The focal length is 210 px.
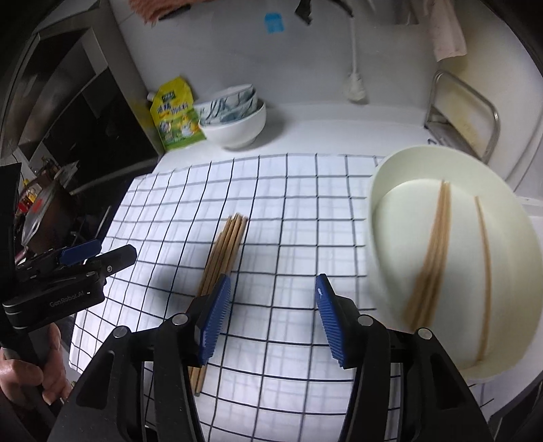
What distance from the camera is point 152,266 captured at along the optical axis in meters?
0.28

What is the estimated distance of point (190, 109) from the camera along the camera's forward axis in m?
0.40

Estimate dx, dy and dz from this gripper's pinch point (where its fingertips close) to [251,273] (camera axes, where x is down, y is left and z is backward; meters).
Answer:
(0.014, 0.026, -0.119)

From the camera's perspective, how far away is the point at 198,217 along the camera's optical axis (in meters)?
0.31

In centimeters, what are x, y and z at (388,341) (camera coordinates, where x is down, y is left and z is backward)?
(4.1, -4.3, -6.1)

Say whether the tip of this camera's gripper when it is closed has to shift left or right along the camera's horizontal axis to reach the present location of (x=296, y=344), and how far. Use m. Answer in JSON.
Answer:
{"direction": "right", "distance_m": 0.024}

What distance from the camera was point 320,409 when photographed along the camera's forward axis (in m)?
0.15

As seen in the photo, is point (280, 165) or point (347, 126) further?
point (347, 126)

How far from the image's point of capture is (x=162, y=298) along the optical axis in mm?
248

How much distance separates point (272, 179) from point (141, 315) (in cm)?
28.7

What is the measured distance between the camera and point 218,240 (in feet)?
0.92

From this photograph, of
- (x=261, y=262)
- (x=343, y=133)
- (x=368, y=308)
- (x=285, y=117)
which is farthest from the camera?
(x=285, y=117)

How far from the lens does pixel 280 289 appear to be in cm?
23.1

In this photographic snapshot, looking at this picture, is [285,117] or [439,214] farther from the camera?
[285,117]

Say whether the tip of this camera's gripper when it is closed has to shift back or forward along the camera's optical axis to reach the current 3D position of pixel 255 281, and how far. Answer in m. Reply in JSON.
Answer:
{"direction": "forward", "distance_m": 0.113}

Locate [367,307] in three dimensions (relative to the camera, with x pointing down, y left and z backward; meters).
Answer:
(0.082, -0.103, -0.199)

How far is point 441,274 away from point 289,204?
0.724 feet

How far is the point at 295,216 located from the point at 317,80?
0.31 meters

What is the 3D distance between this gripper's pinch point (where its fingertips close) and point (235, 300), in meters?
0.12

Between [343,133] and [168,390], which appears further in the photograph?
[343,133]

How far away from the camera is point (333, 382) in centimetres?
16.3

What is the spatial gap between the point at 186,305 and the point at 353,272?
208 millimetres

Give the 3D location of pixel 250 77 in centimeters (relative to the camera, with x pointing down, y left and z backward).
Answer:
(-32.6, 4.5, -35.1)

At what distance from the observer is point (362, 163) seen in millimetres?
286

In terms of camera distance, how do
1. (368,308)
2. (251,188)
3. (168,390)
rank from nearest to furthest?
(168,390)
(368,308)
(251,188)

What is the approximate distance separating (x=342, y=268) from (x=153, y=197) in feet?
1.20

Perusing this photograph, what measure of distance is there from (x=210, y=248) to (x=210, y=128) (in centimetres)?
21.5
